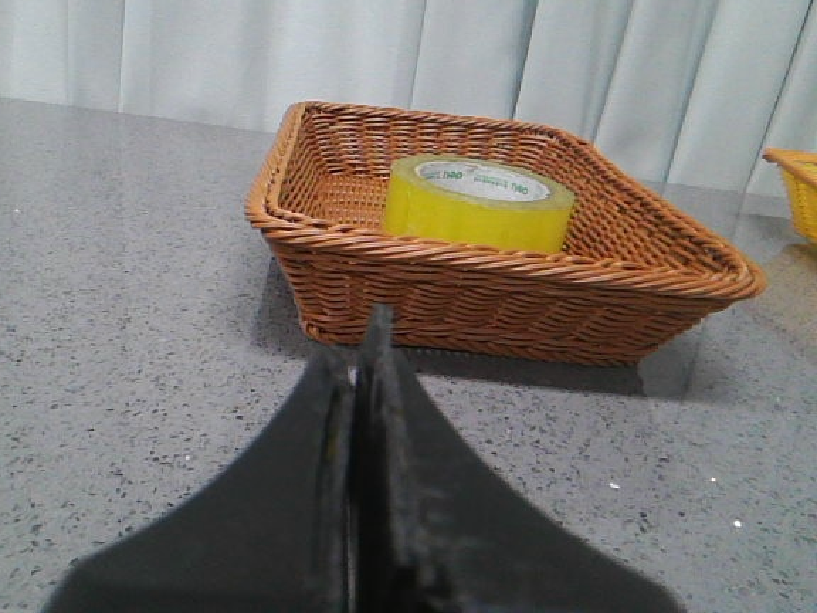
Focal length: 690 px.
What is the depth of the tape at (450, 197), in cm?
39.5
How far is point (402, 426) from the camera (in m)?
0.088
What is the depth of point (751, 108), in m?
0.774
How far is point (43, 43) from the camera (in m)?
0.743
